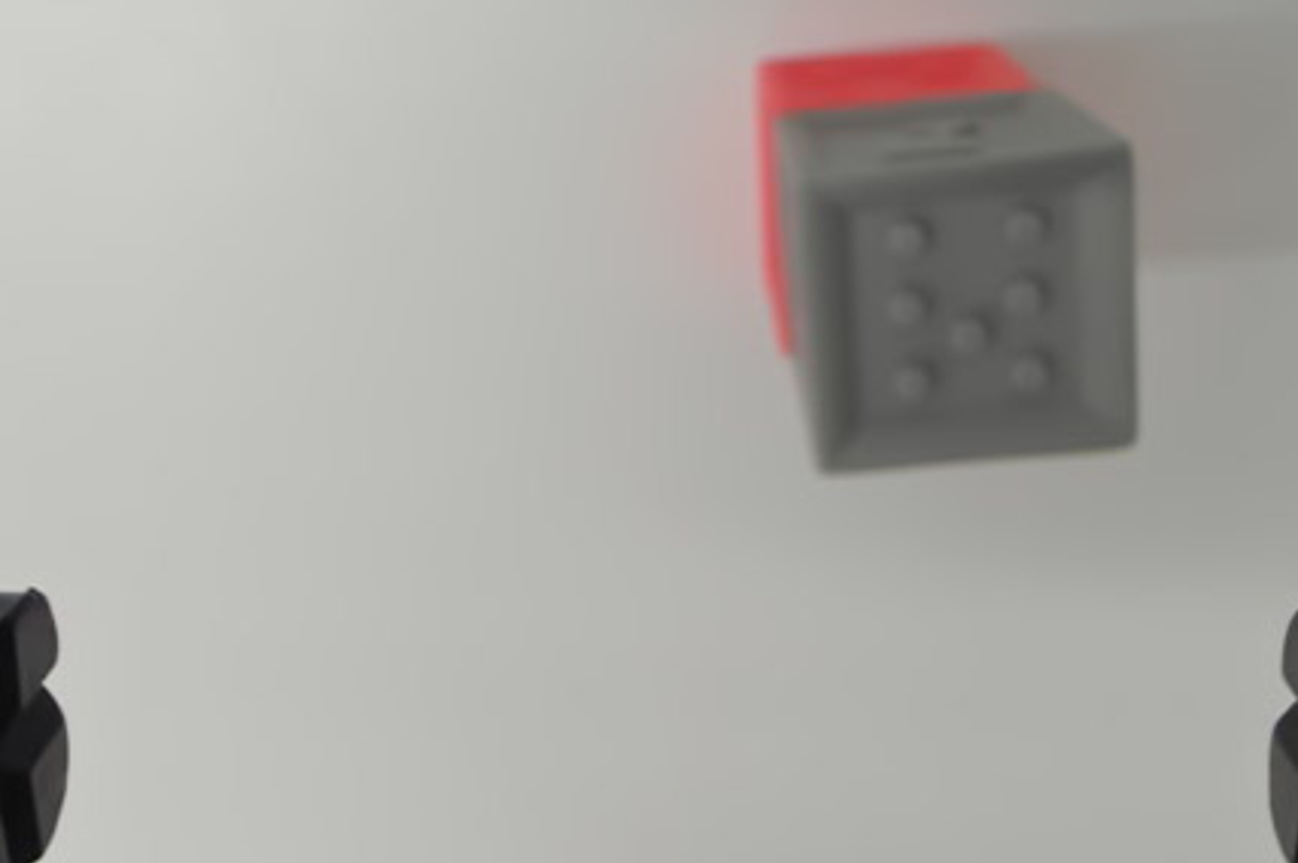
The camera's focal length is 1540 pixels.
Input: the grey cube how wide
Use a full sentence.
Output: To grasp the grey cube, the gripper must open about 5.8 cm.
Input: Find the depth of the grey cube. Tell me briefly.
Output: The depth at the grey cube is 25.7 cm.
